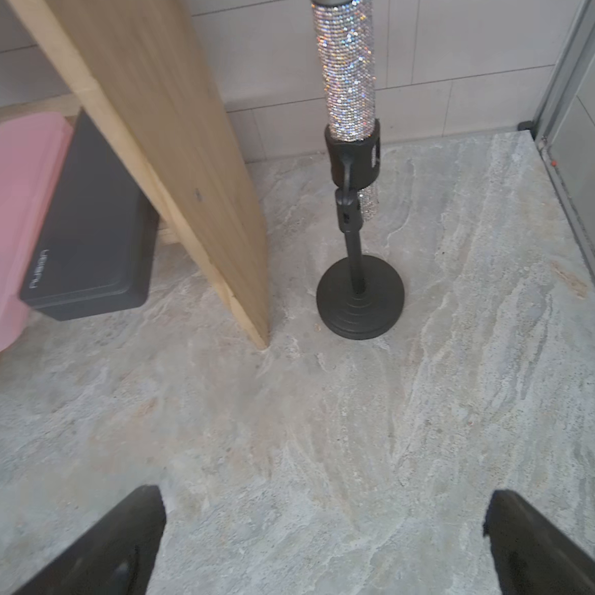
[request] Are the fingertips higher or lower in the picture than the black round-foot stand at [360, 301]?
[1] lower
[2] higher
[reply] [1]
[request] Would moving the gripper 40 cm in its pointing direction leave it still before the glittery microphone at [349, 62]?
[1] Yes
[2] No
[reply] [2]
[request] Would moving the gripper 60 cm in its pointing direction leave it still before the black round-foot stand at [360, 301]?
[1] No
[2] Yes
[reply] [1]
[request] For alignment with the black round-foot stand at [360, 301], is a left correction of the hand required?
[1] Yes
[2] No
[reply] [2]
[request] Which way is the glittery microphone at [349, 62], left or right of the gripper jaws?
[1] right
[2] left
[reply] [1]
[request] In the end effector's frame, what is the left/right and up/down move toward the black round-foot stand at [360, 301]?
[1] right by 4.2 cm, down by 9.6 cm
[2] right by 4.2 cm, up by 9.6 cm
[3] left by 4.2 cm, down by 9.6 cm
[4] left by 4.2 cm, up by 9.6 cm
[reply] [1]
